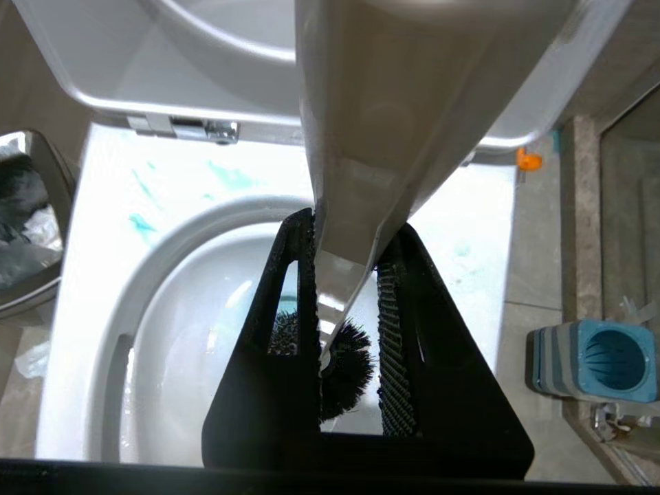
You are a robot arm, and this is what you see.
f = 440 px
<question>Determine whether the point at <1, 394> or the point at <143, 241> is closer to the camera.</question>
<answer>point at <143, 241></answer>
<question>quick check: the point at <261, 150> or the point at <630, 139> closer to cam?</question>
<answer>point at <261, 150></answer>
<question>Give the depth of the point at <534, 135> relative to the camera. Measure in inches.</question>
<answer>14.6</answer>
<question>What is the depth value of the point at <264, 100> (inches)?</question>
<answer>14.1</answer>
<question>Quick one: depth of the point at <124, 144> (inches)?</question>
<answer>16.1</answer>
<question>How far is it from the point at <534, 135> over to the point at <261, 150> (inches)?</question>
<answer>9.2</answer>
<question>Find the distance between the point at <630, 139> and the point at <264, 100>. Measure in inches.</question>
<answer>28.7</answer>
